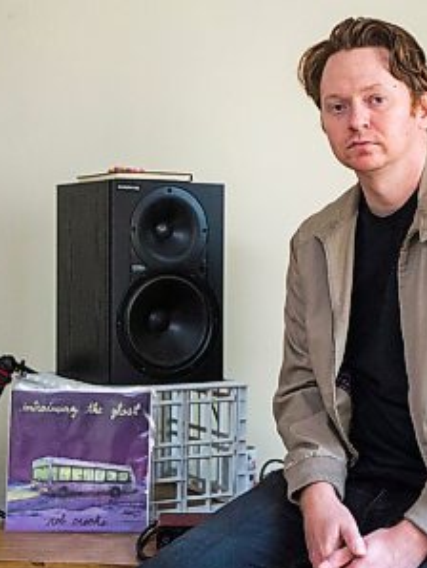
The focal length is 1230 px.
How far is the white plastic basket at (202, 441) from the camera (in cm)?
216.6
